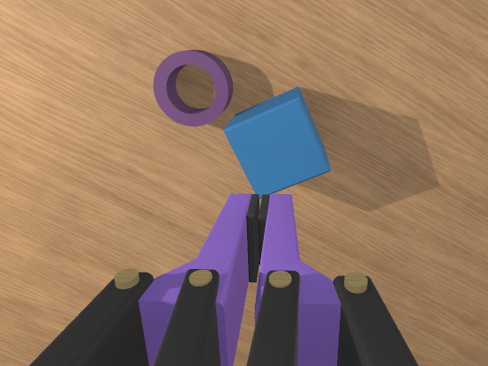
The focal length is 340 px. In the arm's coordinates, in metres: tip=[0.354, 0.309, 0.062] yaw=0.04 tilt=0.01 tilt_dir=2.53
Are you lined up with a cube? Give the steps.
Cube: at (277, 143)
Going straight down, the gripper lands at: (275, 147)
Error right in the image ≈ 0.001 m
Error up in the image ≈ 0.003 m
Image right, in the arm's axes = (cos(yaw), sin(yaw)) = (cos(0.04), sin(0.04)) = (0.999, 0.040)
Image up, in the arm's axes = (-sin(yaw), cos(yaw)) = (-0.040, 0.999)
Move = error right × image right + error up × image up = 0.001 × (0.999, 0.040) + 0.003 × (-0.040, 0.999) = (0.001, 0.003) m
Goal = tip + move = (0.354, 0.309) + (0.001, 0.003) = (0.355, 0.312) m
Distance to move = √(0.001² + 0.003²) = 0.003 m
Lined up (within 0.02 m)? 0.003 < 0.02, so yes
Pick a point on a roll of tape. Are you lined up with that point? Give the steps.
Roll of tape: at (172, 97)
Going straight down, the gripper lands at: (275, 147)
Error right in the image ≈ -0.071 m
Error up in the image ≈ 0.023 m
Image right, in the arm's axes = (cos(yaw), sin(yaw)) = (cos(0.04), sin(0.04)) = (0.999, 0.040)
Image up, in the arm's axes = (-sin(yaw), cos(yaw)) = (-0.040, 0.999)
Move = error right × image right + error up × image up = -0.071 × (0.999, 0.040) + 0.023 × (-0.040, 0.999) = (-0.072, 0.020) m
Goal = tip + move = (0.354, 0.309) + (-0.072, 0.020) = (0.282, 0.329) m
Distance to move = √((-0.072)² + 0.020²) = 0.075 m
Lined up (within 0.02 m)? 0.075 ≥ 0.02, so no
